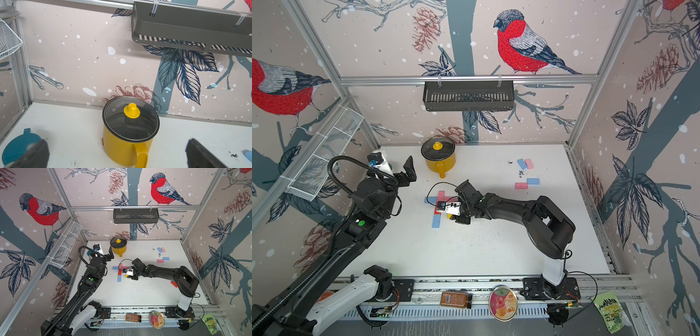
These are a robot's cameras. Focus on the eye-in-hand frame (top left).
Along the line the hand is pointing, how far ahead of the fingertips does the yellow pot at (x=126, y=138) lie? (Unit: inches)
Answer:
7.1 inches
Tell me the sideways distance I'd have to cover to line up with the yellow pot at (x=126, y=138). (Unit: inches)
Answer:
right 1.0 inches
